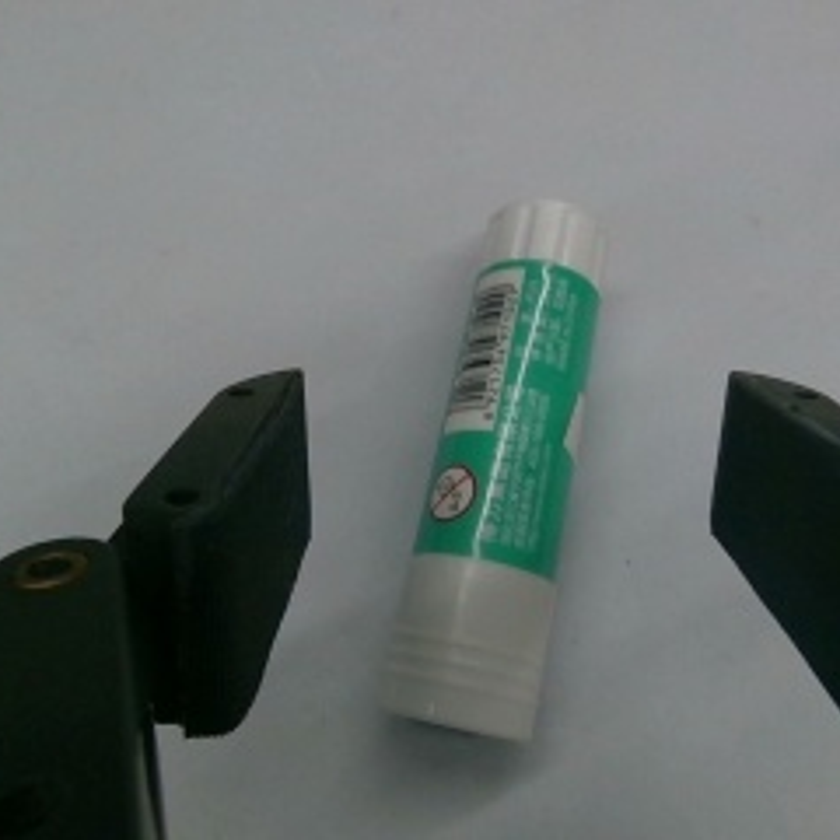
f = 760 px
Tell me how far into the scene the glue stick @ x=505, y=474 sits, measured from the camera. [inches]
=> around 5.0 in
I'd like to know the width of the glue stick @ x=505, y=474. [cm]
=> around 2.3 cm
